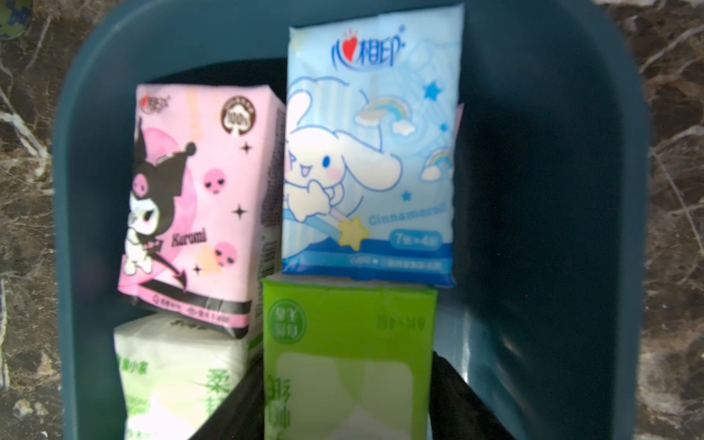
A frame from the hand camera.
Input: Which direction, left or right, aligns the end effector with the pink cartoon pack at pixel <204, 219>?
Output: Hmm, left.
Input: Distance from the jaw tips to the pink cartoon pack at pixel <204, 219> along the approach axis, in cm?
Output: 0.8 centimeters from the fingertips.
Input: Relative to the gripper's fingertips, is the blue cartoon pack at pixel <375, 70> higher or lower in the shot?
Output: In the shot, the blue cartoon pack at pixel <375, 70> appears higher than the gripper's fingertips.
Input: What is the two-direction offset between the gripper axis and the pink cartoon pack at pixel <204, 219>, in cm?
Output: It's 4.6 centimeters left and 5.5 centimeters up in the gripper's frame.
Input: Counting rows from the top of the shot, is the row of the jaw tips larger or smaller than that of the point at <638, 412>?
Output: The row number is smaller for the jaw tips.
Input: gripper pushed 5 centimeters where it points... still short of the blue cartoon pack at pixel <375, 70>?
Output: No.
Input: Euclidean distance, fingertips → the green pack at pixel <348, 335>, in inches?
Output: 1.3 inches from the fingertips.
